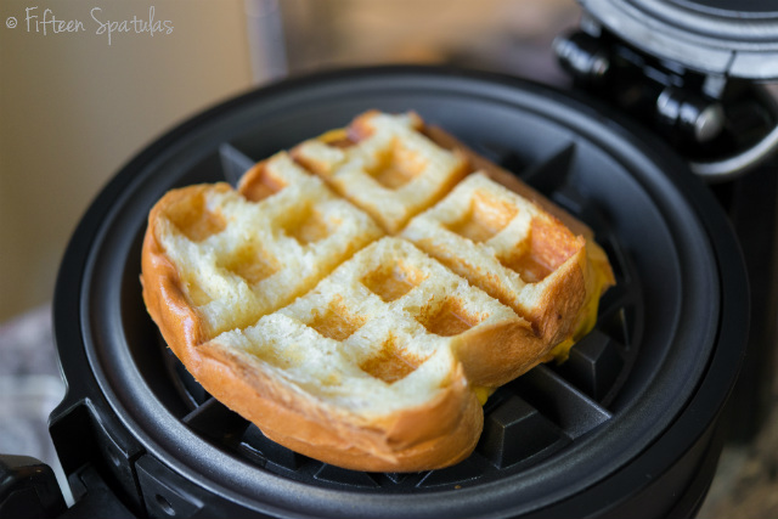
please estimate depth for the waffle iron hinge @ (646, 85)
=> 45.7 cm
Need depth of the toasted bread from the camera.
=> 38.8 cm
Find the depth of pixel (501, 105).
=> 47.2 cm
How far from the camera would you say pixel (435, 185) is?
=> 42.9 cm
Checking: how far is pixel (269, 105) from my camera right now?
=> 47.5 cm
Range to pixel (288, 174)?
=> 42.7 cm
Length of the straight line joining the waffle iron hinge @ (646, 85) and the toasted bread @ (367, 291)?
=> 14.1 cm
